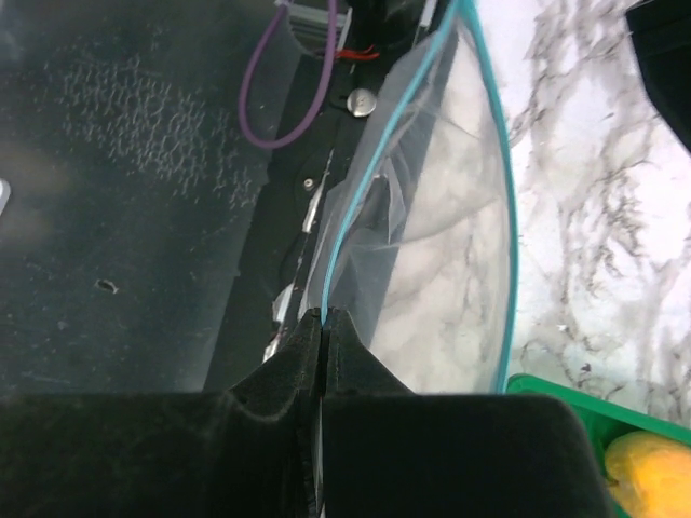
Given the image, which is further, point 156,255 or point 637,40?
point 156,255

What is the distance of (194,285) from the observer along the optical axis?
0.450 m

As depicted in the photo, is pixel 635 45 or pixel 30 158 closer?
pixel 635 45

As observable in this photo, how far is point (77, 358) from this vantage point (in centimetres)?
45.5

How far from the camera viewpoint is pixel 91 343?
1.492 ft

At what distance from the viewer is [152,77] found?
46.7 cm

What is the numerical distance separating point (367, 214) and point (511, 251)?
15.6 centimetres

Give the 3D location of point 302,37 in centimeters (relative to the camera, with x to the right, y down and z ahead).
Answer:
(-5.0, -24.3, 45.4)

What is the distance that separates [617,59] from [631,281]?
22.6 cm

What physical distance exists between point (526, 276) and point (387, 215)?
0.155 metres

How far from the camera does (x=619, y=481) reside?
357 mm

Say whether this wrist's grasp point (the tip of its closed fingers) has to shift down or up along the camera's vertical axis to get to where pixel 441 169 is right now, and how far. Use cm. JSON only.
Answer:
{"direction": "up", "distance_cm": 11.1}

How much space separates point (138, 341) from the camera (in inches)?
17.75

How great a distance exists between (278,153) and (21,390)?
0.382 metres

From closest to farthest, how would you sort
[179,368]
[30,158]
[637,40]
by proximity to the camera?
[637,40], [179,368], [30,158]

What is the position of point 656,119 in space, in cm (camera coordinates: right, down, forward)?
(31.1, -14.4, 42.1)

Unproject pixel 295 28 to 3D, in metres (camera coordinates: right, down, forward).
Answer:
(-0.058, -0.253, 0.455)

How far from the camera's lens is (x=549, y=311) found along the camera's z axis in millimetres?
419

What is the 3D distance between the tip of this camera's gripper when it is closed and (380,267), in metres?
0.272

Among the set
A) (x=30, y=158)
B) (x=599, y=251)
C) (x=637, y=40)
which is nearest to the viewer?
(x=637, y=40)

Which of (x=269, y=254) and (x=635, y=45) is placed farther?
(x=269, y=254)

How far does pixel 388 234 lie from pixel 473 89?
7.16 inches

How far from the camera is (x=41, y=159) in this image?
473mm

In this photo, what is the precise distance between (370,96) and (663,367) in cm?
39.7

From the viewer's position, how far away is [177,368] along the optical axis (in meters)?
0.446

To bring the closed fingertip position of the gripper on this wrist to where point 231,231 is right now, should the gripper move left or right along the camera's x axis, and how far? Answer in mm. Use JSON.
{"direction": "left", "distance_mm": 119}

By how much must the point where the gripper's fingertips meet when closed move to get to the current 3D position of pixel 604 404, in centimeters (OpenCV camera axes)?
(22.1, 10.0, 20.3)
